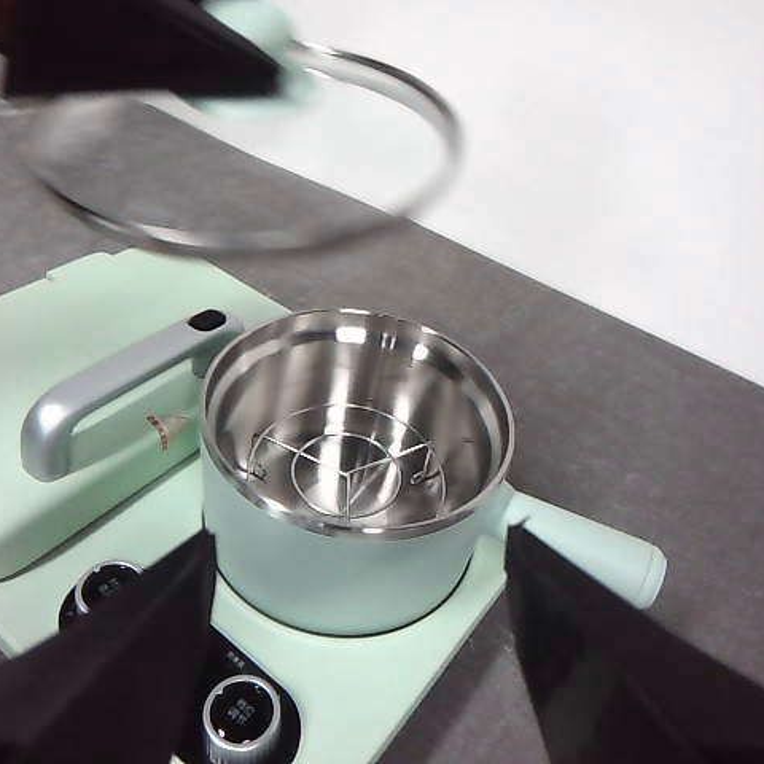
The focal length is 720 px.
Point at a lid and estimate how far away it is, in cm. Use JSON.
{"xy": [249, 152], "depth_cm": 88.5}
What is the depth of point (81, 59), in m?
0.210
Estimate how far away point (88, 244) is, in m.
0.679
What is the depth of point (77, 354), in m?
0.432
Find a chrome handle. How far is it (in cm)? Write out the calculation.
Location: (121, 373)
Endpoints: (22, 460), (209, 309)
Span in pixels = √((209 - 22)² + (460 - 309)²) = 240 px
Real span ≈ 12.7 cm
Depth = focal length × real span / span in pixels = 720 × 12.7 / 240 = 38.1 cm
